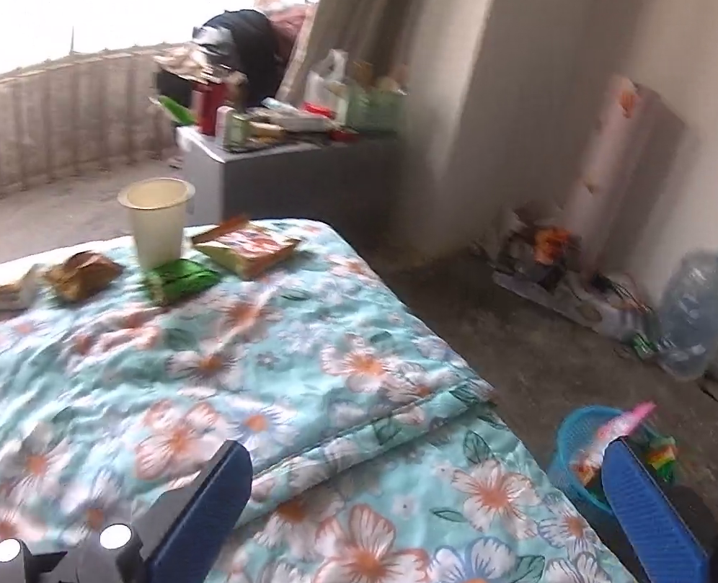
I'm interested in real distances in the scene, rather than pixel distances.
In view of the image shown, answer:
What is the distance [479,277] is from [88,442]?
4.472 feet

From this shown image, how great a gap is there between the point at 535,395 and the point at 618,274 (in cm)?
71.0

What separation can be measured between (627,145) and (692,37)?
52.2cm

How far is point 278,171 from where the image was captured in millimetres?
1088

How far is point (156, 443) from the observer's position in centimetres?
26.7

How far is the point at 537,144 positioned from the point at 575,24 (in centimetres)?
50.8

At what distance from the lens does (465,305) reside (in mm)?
1323

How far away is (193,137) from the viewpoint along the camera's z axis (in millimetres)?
1125

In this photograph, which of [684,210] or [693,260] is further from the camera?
[684,210]

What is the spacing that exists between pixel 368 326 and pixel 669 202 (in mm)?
1433

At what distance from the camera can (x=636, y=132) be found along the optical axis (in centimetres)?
115.2

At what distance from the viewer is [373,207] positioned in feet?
4.585

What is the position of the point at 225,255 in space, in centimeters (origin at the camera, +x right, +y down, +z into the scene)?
(-13.9, -3.8, 44.8)

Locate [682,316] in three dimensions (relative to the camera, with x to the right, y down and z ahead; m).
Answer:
(1.000, 0.062, 1.114)

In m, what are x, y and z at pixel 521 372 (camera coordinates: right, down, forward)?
(0.430, 0.214, 1.110)

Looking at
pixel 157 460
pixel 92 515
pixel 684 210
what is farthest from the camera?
pixel 684 210

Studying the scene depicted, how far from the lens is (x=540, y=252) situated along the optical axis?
1279 mm

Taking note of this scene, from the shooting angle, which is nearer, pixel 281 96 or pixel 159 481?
pixel 159 481

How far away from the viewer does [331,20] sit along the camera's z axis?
1210 millimetres

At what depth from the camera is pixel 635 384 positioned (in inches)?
43.74

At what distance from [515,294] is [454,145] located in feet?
1.752

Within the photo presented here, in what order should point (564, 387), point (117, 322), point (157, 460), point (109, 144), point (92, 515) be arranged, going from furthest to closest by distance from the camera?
point (109, 144) > point (564, 387) > point (117, 322) > point (157, 460) > point (92, 515)

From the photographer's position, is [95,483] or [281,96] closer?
[95,483]
